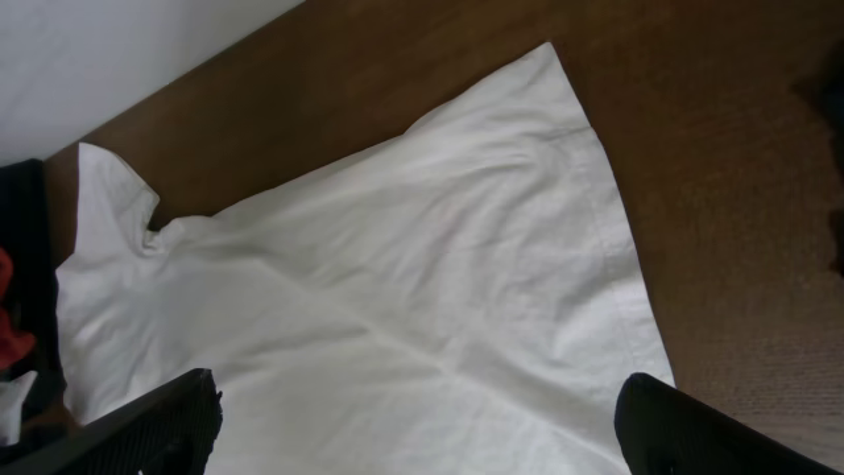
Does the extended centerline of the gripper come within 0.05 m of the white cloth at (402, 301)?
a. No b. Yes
a.
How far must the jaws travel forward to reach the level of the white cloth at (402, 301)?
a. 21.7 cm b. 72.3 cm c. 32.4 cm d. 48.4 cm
a.
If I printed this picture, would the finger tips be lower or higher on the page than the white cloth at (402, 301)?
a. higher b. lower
b.
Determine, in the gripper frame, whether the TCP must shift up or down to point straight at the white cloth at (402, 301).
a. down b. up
a.
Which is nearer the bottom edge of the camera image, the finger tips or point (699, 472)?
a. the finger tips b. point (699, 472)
b.
